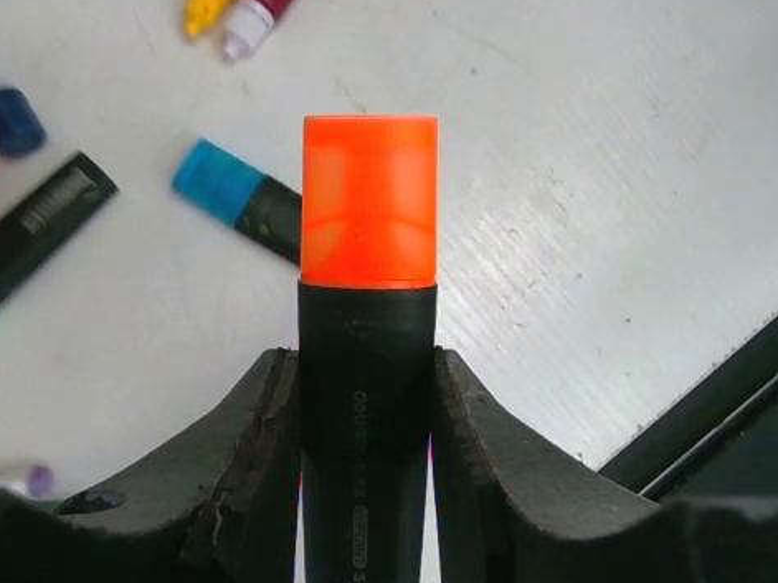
Estimate the camera's range to the blue cap at (215,179).
About 0.30 meters from the camera.

gripper aperture needed for the blue cap at (215,179)?
Maybe 0.03 meters.

How far does the blue cap at (215,179) sit from the orange highlighter at (370,154)?
About 0.19 meters.

